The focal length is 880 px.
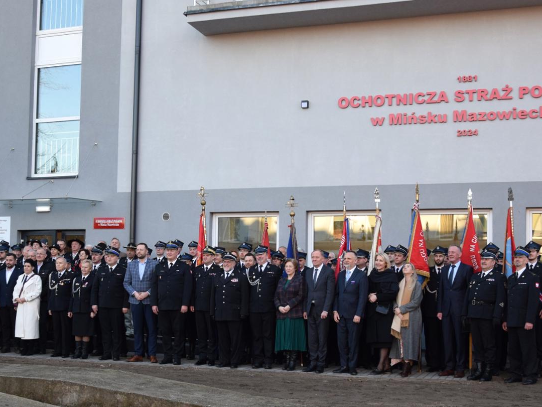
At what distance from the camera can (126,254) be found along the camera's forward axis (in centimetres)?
1493

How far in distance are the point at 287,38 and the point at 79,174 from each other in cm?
473

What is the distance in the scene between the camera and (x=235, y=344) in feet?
41.1

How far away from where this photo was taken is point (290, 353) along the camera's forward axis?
12.3 m

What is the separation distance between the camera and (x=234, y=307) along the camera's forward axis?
40.6 feet

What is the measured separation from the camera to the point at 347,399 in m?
9.36

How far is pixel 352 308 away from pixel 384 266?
713 millimetres

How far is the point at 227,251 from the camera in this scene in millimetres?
14163

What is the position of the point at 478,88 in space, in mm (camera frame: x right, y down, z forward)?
(3325, -1840, 14187)

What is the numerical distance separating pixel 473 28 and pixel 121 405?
30.5 feet

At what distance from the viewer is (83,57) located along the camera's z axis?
659 inches

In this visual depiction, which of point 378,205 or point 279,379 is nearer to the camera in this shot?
point 279,379

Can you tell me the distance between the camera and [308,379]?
11314mm

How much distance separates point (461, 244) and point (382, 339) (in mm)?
1992

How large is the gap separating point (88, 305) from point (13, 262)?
1.76m

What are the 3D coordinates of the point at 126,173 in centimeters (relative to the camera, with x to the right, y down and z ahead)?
(-269, -56, 1624)

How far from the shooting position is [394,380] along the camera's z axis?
11.3m

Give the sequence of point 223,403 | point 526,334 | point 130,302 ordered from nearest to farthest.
point 223,403 → point 526,334 → point 130,302

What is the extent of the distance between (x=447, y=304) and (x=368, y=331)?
3.67ft

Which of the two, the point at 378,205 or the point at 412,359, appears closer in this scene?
the point at 412,359

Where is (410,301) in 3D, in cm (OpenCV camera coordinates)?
(184, 129, 1165)

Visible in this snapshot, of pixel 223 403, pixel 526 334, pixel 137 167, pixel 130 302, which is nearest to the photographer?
pixel 223 403

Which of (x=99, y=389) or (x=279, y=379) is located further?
(x=279, y=379)
